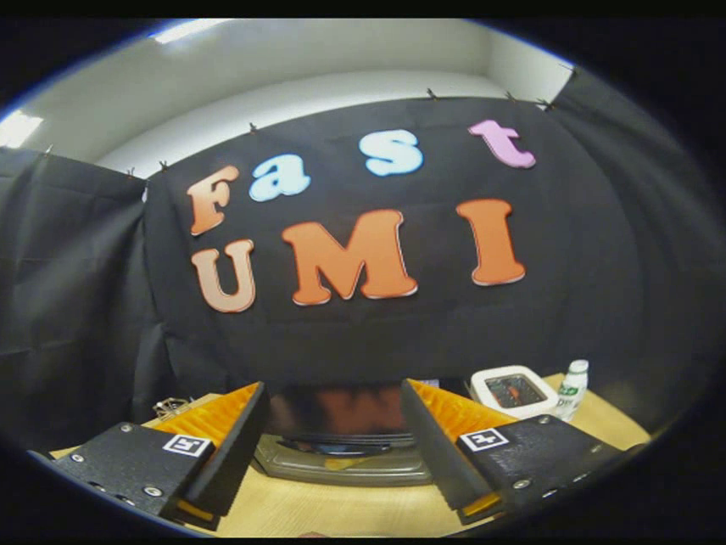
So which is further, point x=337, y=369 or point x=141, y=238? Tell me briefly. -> In this photo, of point x=337, y=369 and point x=141, y=238, the more distant one is point x=141, y=238.
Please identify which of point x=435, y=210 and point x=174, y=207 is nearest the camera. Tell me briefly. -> Between point x=435, y=210 and point x=174, y=207, the lens is nearest to point x=435, y=210.
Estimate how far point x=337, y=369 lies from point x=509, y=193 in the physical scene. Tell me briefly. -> The segment joining point x=509, y=193 and point x=337, y=369 has a length of 34.6 inches.
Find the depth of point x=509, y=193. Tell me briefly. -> Point x=509, y=193 appears at a camera distance of 31.0 inches.
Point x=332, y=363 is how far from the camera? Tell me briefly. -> From where the picture was taken, point x=332, y=363 is about 34.2 inches away.
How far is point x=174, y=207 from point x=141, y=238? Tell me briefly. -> The direct distance between point x=174, y=207 and point x=141, y=238 works out to 11.9 inches.
